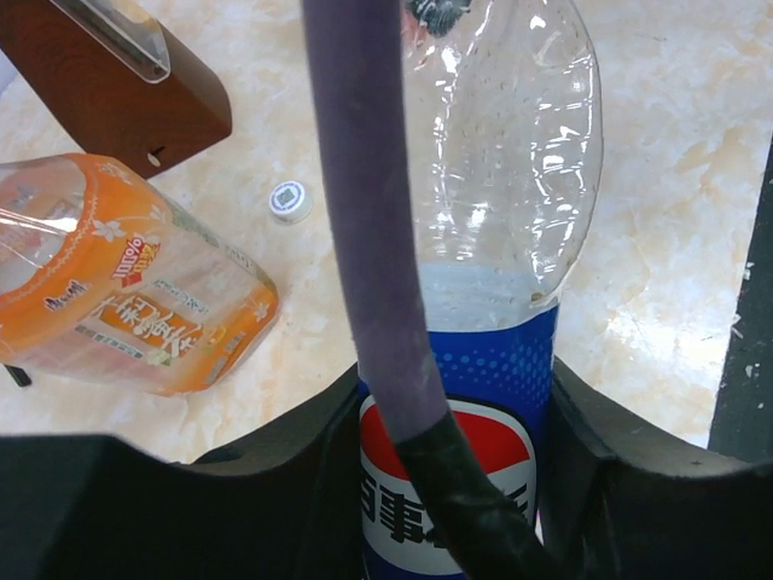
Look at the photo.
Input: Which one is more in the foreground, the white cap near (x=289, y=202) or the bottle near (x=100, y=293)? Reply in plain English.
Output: Pretty sure it's the bottle.
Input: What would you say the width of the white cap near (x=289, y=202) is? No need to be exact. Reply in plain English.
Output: Something like 1 in.
